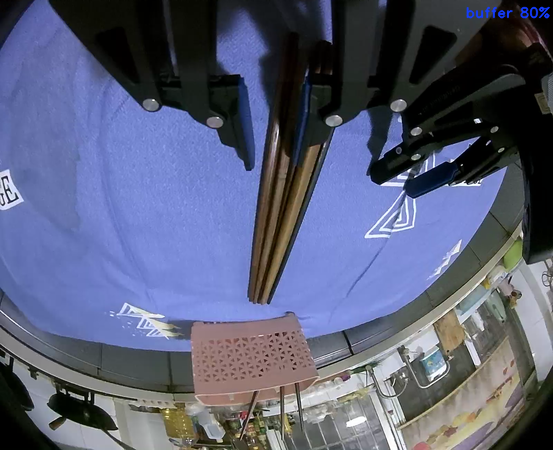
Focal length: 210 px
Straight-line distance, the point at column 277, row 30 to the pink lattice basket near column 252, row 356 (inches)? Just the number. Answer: 12.5
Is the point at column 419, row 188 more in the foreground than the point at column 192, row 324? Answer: Yes.
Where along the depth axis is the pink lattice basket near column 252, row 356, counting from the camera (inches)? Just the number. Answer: 8.9
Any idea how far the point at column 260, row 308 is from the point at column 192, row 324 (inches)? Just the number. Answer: 4.2
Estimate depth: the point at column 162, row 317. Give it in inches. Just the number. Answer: 8.9
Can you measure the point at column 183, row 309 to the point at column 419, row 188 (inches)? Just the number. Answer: 11.2
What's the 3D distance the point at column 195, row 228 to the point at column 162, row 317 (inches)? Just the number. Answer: 6.6
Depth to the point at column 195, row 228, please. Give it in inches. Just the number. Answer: 6.0
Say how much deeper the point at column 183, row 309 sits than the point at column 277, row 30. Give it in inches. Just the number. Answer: 5.3
